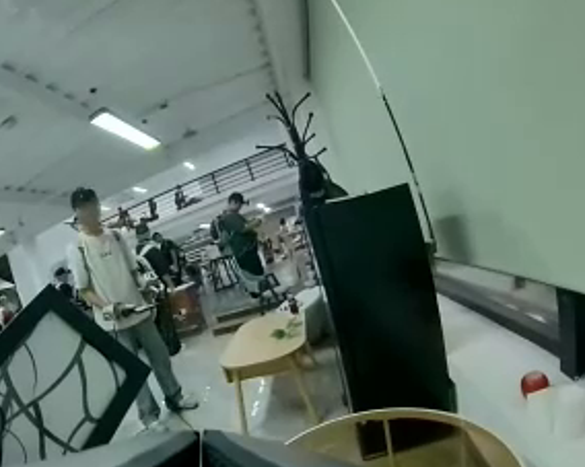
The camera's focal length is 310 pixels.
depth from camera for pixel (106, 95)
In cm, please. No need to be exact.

260 centimeters

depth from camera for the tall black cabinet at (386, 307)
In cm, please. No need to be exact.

115 centimeters

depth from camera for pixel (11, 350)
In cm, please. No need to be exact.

15 centimeters

